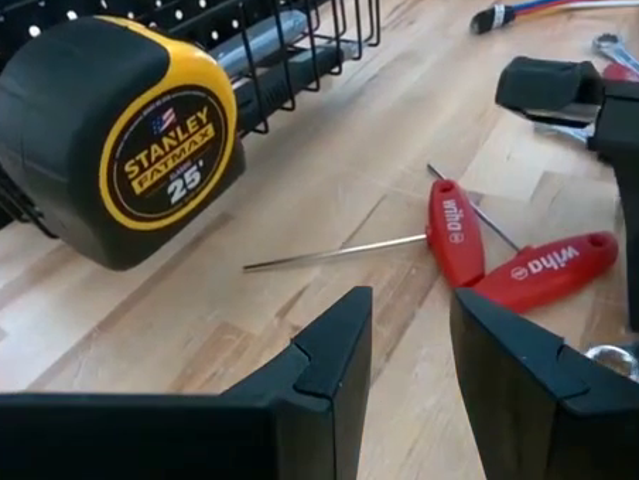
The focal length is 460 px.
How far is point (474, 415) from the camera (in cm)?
8.9
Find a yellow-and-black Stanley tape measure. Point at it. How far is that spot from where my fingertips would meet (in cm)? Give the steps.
Where the fingertips would meet: pixel (411, 309), depth ≈ 11.0 cm
Yellow-and-black Stanley tape measure: pixel (118, 139), depth ≈ 15.1 cm
Ahead = object depth - fingertip depth = 15.1 - 11.0 = 4.1 cm
Right of the fingertips ≈ -9.4 cm
Down from the fingertips ≈ -4.9 cm
Distance = √(ahead² + right² + down²) = √(4.1² + (-9.4)² + (-4.9)²) = 11.4 cm
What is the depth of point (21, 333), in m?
0.248
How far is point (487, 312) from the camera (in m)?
0.089
